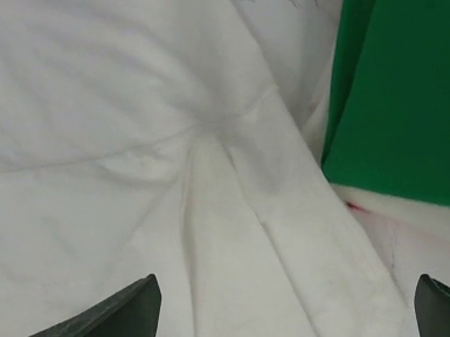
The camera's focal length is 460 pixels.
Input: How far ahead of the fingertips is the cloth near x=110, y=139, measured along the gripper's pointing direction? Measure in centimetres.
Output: About 13.7 centimetres.
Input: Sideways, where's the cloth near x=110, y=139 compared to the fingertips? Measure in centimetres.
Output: Left by 10.6 centimetres.
